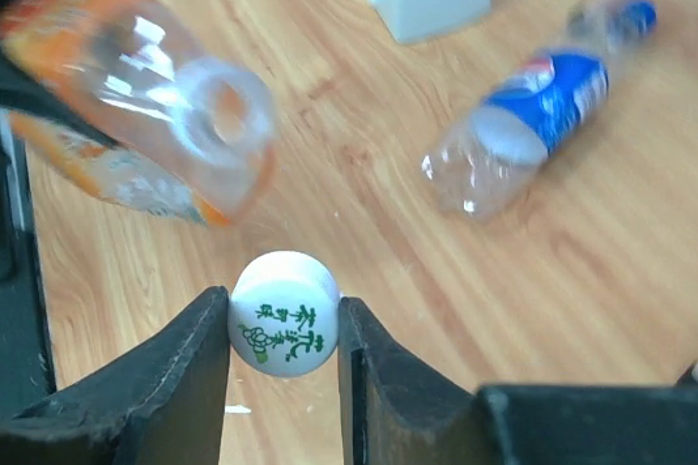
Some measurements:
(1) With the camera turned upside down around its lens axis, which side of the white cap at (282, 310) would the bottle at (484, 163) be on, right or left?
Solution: Left.
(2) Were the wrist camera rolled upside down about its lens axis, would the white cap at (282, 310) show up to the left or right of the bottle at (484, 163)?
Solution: Right.
